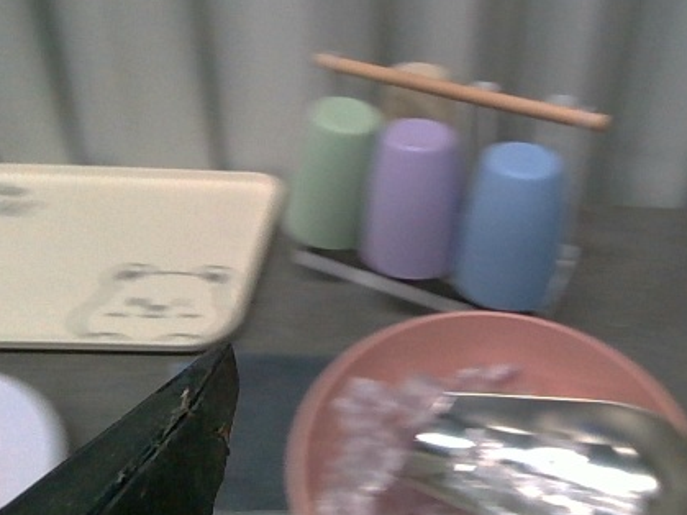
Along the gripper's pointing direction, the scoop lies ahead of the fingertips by 13.2 cm.
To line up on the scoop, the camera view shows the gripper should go down.
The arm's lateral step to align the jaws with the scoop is 6.6 cm right.
